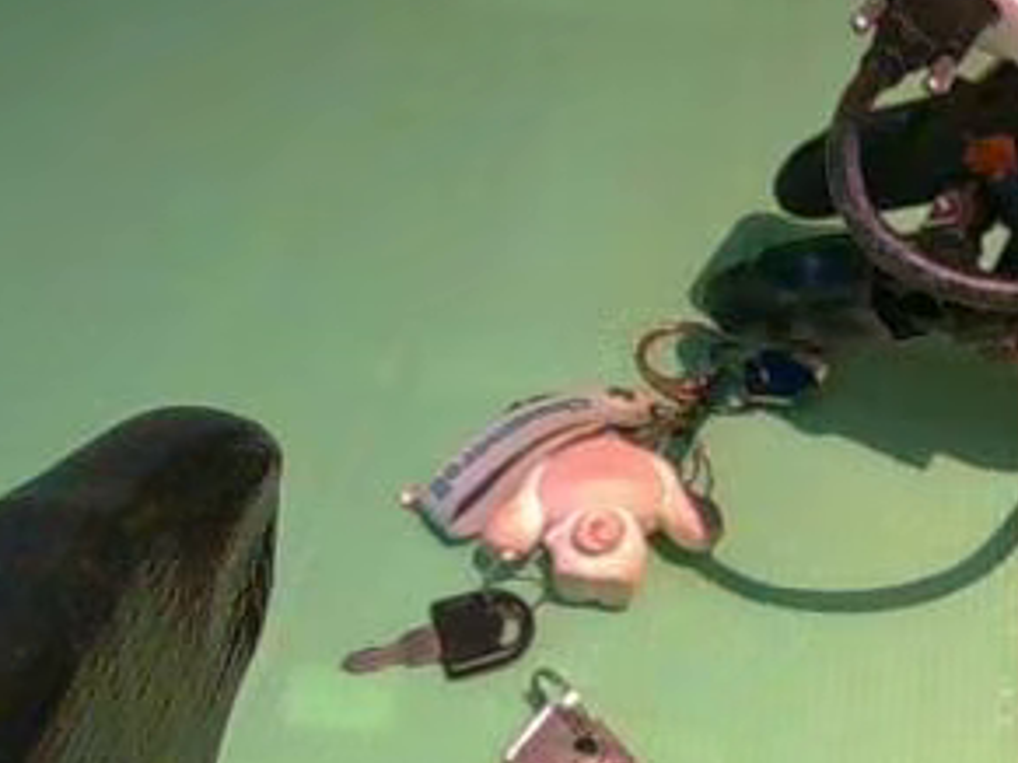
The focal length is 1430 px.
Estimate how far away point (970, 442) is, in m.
0.350
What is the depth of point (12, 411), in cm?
34.5
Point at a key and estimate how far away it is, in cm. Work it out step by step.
Location: (477, 628)
Edge pixels: (357, 671), (529, 613)
Span in pixels = √((529 − 357)² + (671 − 613)²) = 182 px
True span ≈ 3.9 cm
Distance from the camera = focal length × true span / span in pixels = 1430 × 3.9 / 182 = 30.6 cm
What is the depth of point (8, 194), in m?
0.400
